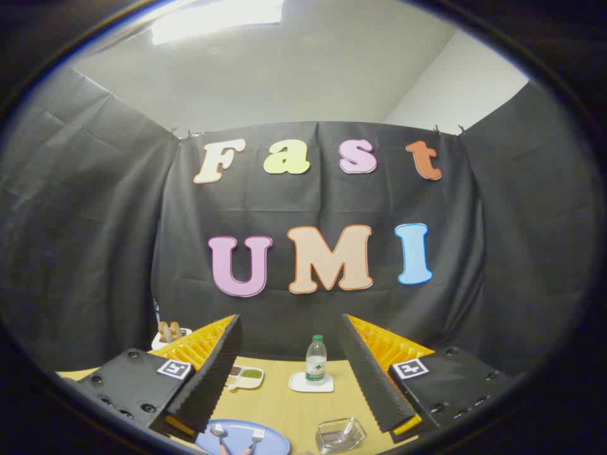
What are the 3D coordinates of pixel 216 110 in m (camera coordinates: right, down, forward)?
(-1.017, -1.622, 1.928)

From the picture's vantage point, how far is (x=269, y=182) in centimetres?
93.1

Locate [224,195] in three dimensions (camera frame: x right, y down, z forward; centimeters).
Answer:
(-37.7, -17.8, 92.9)

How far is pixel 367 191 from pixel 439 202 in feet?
1.216

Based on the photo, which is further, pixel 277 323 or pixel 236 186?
pixel 236 186

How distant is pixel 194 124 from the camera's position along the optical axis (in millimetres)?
2083

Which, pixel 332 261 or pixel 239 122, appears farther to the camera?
pixel 239 122

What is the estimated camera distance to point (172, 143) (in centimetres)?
103.8

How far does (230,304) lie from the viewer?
78.6 centimetres

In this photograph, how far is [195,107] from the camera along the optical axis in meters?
1.811

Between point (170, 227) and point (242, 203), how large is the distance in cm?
42.1

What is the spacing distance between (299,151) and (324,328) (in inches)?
36.58

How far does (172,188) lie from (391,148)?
1.204 meters

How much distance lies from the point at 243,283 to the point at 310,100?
224.0cm

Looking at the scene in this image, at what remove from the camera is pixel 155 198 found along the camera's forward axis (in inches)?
36.13

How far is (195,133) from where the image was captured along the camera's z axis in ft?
3.746

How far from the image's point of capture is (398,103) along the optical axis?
180.6cm

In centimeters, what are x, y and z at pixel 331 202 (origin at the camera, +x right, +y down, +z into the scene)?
(12.1, -12.4, 88.3)

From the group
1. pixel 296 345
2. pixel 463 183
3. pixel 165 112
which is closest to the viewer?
pixel 296 345

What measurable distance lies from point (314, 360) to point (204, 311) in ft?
1.856

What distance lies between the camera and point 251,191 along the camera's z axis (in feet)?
3.031

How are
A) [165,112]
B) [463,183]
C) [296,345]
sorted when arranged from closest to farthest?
[296,345] < [463,183] < [165,112]
